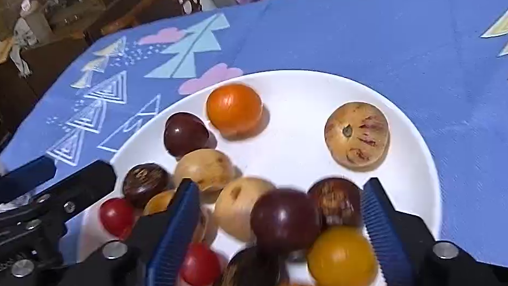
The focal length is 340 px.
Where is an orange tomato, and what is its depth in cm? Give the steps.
Pixel: (233, 110)
Opposite edges: (207, 116), (261, 103)
Apparent span = √((261 − 207)² + (116 − 103)²) = 56 px
True span ≈ 4.6 cm
Depth = focal length × true span ÷ apparent span = 340 × 4.6 ÷ 56 = 27.9 cm
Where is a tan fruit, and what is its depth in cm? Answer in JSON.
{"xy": [239, 196], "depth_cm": 19.7}
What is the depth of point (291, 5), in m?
0.453
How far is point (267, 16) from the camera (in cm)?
44.5
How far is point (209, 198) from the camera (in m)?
0.228
